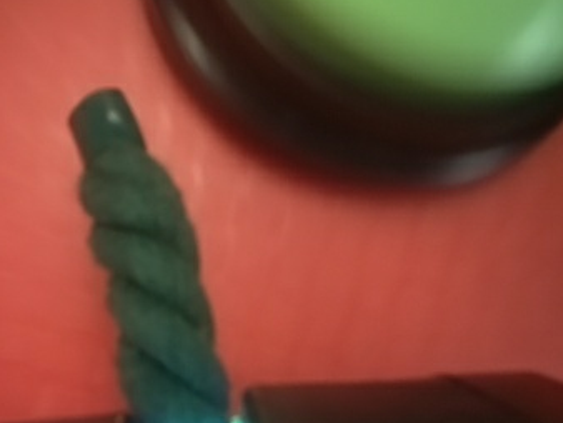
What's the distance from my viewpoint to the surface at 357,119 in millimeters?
91
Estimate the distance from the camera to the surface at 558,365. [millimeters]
115
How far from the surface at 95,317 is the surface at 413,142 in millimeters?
63
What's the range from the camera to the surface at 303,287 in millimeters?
106
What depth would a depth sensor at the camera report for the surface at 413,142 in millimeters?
98
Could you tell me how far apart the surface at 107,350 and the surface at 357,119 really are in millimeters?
58
